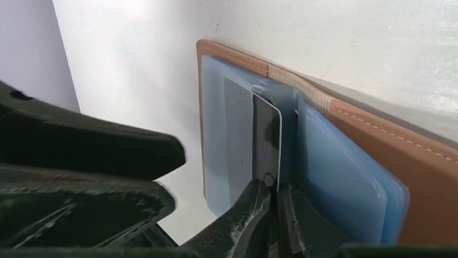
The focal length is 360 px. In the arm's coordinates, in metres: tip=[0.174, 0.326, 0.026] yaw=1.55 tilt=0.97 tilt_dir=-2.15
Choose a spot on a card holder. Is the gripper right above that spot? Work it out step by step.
Card holder: pixel (455, 184)
Spot straight below the gripper: (274, 190)
Gap right in the image ≈ 0.064 m
Gap up in the image ≈ 0.024 m
Image right, in the arm's axes = (cos(yaw), sin(yaw)) = (cos(1.55), sin(1.55)) = (0.021, 1.000)
Image up, in the arm's axes = (-sin(yaw), cos(yaw)) = (-1.000, 0.021)
Move = gap right · image right + gap up · image up = 0.064 · (0.021, 1.000) + 0.024 · (-1.000, 0.021) = (-0.023, 0.065) m
Goal = tip + move = (0.174, 0.326) + (-0.023, 0.065) = (0.151, 0.391) m
Length of the move = √((-0.023)² + 0.065²) = 0.069 m
Lined up (within 0.02 m)? 0.069 ≥ 0.02, so no
